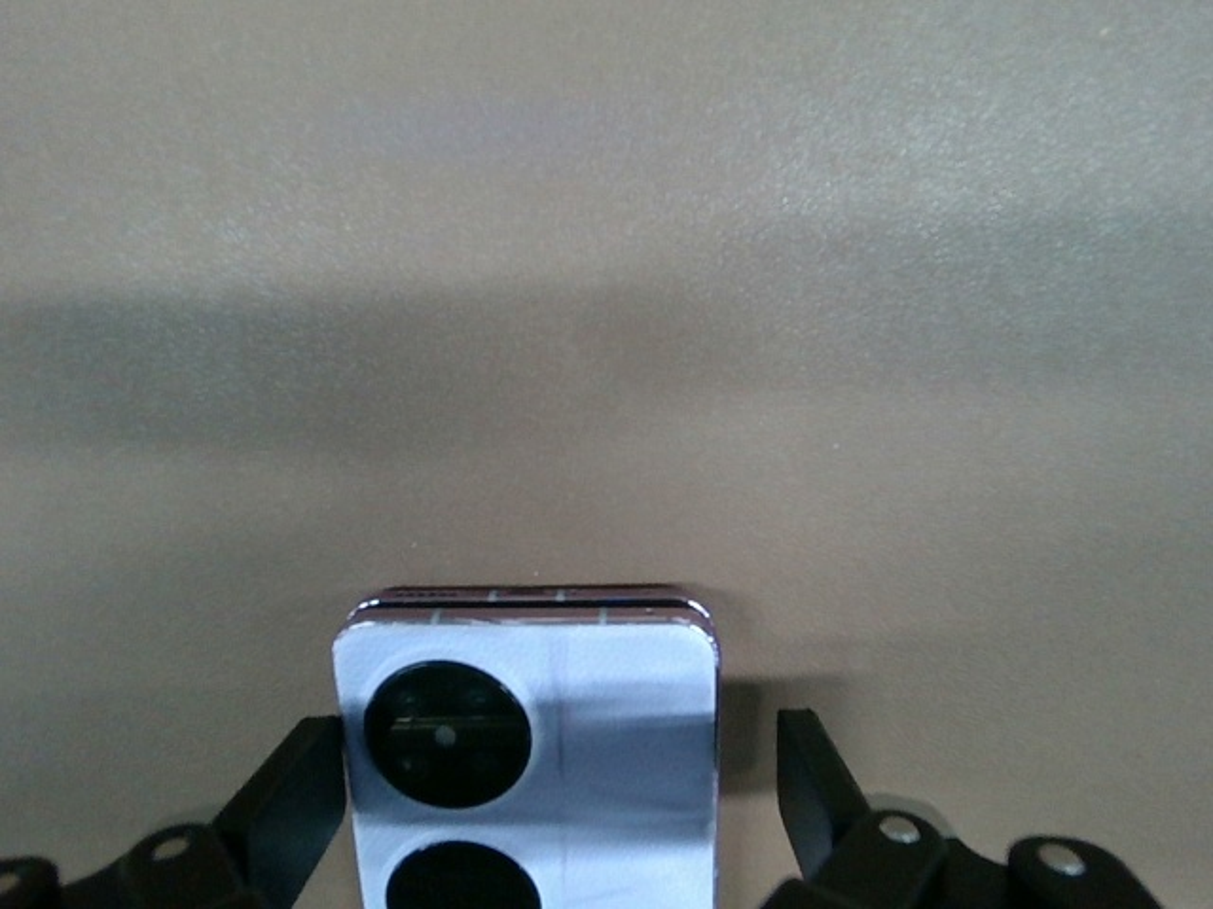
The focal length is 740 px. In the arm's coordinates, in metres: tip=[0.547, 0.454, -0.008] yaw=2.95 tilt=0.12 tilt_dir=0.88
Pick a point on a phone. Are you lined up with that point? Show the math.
Phone: at (533, 748)
Going straight down, the gripper lands at: (562, 724)
Error right in the image: about -0.003 m
Error up in the image: about 0.010 m, after correcting for the viewing angle (in raw pixels, the point is below the landing spot)
Image right, in the arm's axes = (cos(yaw), sin(yaw)) = (cos(2.95), sin(2.95)) = (-0.982, 0.190)
Image up, in the arm's axes = (-sin(yaw), cos(yaw)) = (-0.190, -0.982)
Move = error right * image right + error up * image up = -0.003 * (-0.982, 0.190) + 0.010 * (-0.190, -0.982) = (0.001, -0.010) m
Goal = tip + move = (0.547, 0.454) + (0.001, -0.010) = (0.548, 0.444) m
Length of the move = sqrt(0.001^2 + (-0.010)^2) = 0.010 m
Lined up (within 0.02 m)? 0.010 < 0.02, so yes
